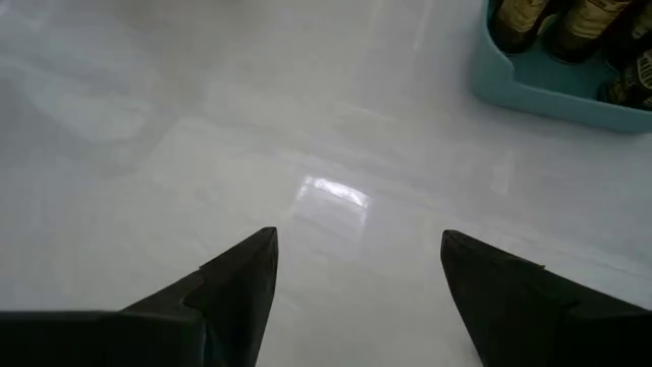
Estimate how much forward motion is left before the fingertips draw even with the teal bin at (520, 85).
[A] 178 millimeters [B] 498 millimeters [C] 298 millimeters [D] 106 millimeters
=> [A]
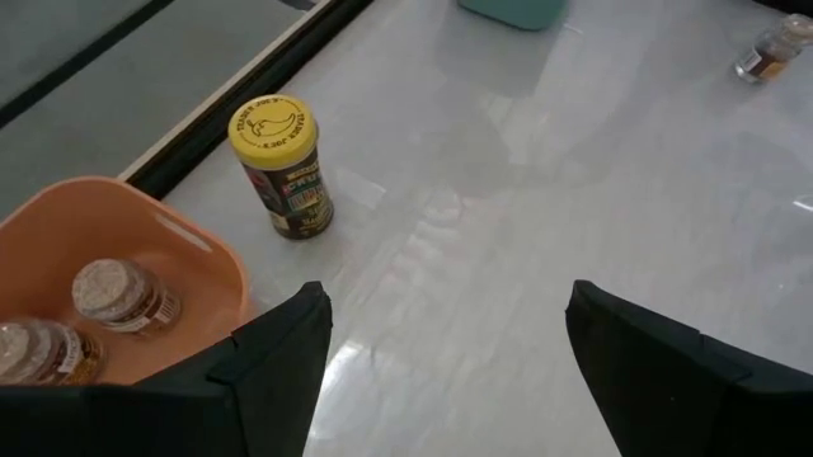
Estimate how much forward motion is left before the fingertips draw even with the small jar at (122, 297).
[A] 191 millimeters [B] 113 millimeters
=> [B]
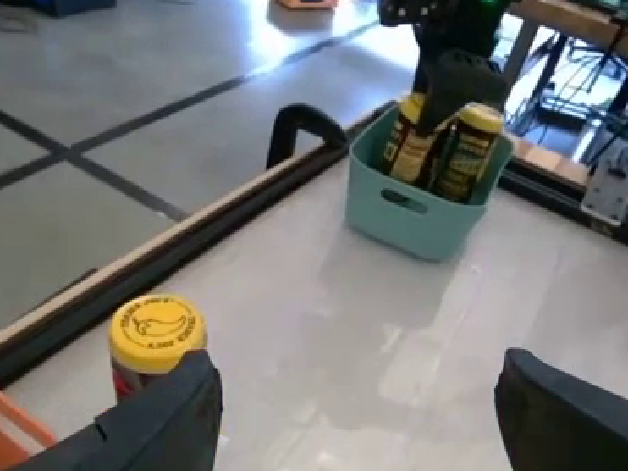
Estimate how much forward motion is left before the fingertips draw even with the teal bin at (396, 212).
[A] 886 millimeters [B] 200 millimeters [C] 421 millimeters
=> [C]
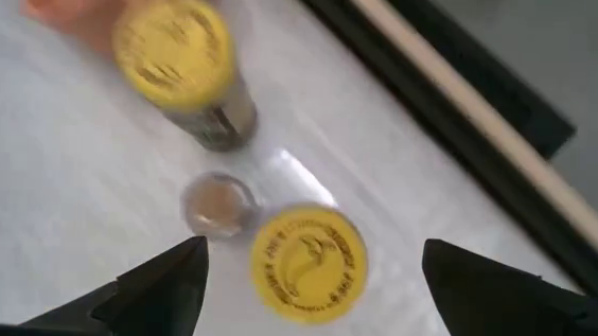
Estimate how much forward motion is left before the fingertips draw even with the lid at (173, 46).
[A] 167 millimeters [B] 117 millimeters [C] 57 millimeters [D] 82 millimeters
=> [C]
